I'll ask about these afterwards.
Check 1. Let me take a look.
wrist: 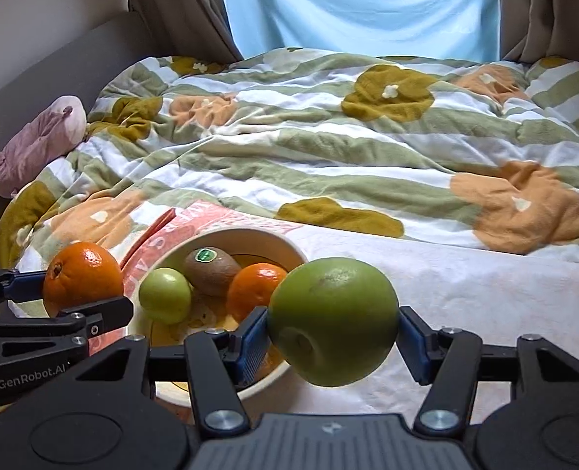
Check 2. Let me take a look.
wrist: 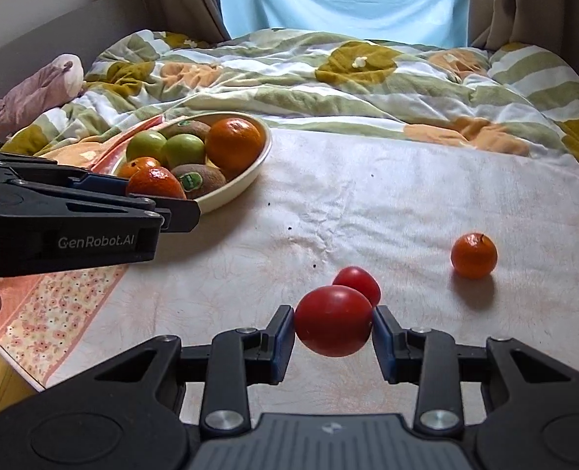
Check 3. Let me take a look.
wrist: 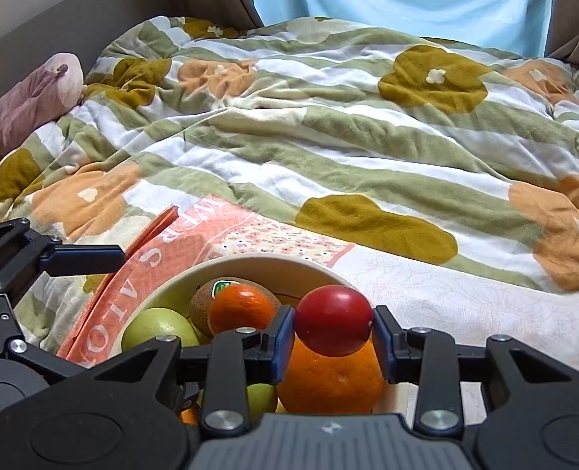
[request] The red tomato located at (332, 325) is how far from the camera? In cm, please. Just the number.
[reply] 12.9
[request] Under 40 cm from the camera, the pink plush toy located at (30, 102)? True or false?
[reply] false
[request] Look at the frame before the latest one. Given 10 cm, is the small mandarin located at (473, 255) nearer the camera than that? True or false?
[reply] false
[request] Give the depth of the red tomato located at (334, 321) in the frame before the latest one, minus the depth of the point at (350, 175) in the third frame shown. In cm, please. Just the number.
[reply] -51.3
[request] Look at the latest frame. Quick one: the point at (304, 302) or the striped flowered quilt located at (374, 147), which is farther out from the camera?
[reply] striped flowered quilt located at (374, 147)
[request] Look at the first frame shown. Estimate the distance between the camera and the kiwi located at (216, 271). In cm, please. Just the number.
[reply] 35.0
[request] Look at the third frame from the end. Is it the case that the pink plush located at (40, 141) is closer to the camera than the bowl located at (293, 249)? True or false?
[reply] false
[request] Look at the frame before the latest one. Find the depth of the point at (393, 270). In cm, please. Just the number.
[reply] 28.5
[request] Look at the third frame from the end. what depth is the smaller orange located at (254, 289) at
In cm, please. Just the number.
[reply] 30.2
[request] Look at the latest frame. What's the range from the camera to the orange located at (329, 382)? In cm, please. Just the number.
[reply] 17.7
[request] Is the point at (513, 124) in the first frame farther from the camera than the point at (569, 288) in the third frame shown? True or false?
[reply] true
